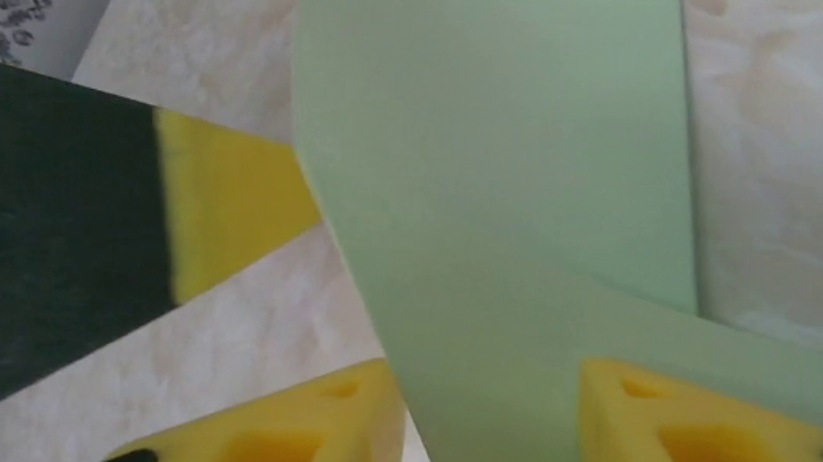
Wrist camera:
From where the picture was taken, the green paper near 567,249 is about 13.8 centimetres away.
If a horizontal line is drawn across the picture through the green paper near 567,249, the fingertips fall below it.
